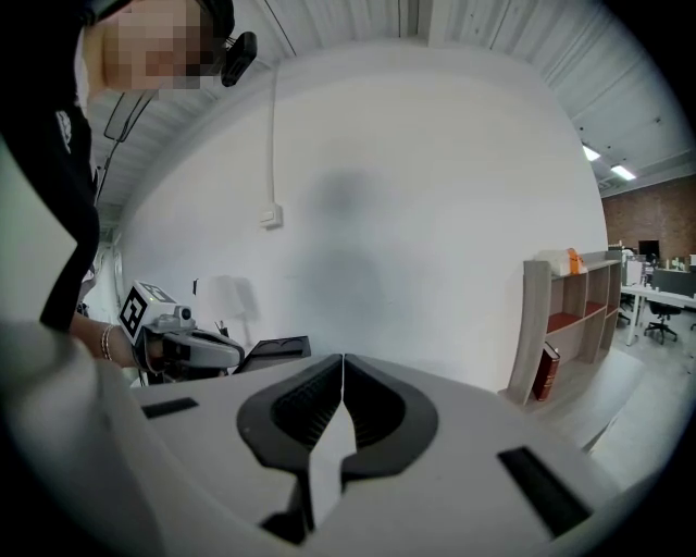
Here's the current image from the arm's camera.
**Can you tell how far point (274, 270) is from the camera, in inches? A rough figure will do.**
26 inches

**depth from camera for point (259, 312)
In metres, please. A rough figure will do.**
0.69 metres

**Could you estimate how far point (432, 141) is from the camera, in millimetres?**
507 millimetres

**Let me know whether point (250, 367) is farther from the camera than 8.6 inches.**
yes

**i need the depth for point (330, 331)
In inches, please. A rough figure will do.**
25 inches

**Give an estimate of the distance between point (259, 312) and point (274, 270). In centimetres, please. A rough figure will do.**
22 centimetres

